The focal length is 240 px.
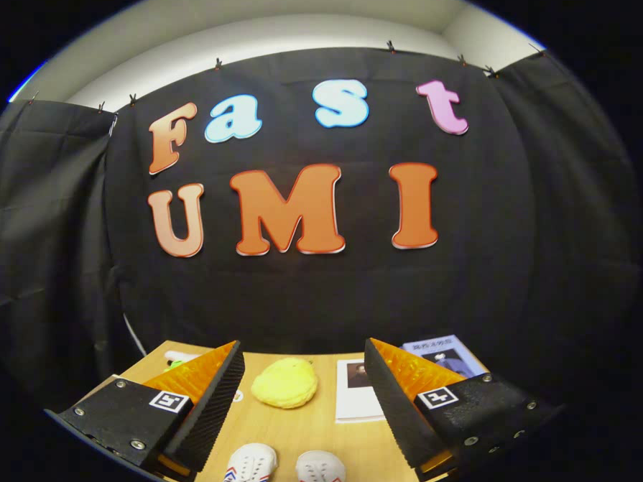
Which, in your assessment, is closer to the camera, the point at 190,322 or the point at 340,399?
the point at 340,399

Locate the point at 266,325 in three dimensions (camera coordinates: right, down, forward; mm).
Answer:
(-189, 341, 768)

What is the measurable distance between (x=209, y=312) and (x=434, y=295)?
0.810 meters

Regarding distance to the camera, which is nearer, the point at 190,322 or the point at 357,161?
the point at 357,161

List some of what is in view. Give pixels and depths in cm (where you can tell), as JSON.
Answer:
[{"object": "bluish book", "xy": [442, 355]}, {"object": "white booklet", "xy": [357, 390], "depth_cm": 47.5}, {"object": "table", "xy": [298, 426]}]

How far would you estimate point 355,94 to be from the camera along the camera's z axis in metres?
0.570

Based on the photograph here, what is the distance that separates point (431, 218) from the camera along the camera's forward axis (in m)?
0.617

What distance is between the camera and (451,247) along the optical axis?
0.625 m

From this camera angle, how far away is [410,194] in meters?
0.610

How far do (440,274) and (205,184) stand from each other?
2.665ft

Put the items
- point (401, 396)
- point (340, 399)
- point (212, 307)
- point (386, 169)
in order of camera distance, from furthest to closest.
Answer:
point (212, 307), point (386, 169), point (340, 399), point (401, 396)

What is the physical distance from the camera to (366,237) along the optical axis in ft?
2.138

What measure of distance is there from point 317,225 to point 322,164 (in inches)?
7.82

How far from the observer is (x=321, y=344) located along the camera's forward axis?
2.461 feet

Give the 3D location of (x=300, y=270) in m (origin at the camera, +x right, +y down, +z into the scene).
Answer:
(-0.062, 0.102, 0.701)

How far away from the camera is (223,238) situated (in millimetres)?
723

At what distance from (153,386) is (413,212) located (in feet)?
2.192

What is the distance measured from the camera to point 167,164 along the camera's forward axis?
0.706 m
